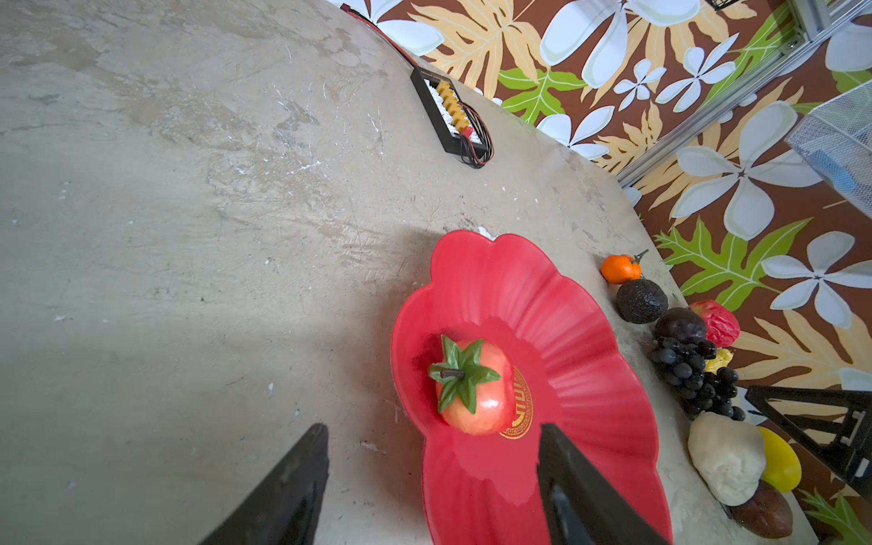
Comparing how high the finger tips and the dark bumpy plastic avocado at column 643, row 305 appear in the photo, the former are lower.
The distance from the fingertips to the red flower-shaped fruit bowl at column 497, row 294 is 20.9 cm.
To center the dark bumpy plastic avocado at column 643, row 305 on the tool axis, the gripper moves 28.2 cm to the right and 13.5 cm down.
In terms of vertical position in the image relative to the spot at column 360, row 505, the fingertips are further up.
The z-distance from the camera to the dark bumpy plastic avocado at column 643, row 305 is 40.7 cm.
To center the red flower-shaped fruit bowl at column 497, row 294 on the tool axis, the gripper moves 6.4 cm to the right and 6.3 cm down.
